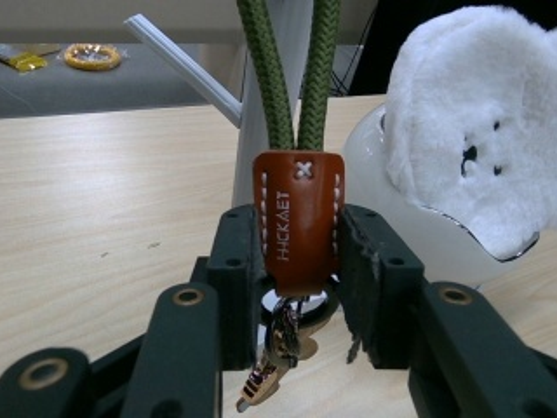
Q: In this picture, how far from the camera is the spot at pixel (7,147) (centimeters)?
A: about 32.2 centimeters
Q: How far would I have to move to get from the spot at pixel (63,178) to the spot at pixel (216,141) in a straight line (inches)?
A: about 5.7 inches
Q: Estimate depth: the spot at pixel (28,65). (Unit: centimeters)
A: about 186.9 centimeters
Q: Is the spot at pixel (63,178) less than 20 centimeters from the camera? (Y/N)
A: N
